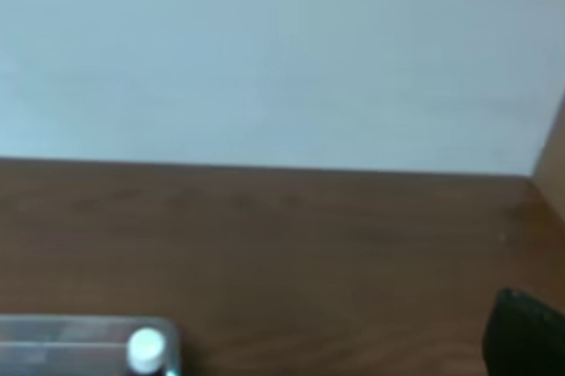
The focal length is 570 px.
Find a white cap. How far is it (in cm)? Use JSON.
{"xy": [146, 349], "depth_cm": 45.5}
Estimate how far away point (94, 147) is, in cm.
84.2
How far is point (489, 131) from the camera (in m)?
0.826
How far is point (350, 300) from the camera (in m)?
0.660
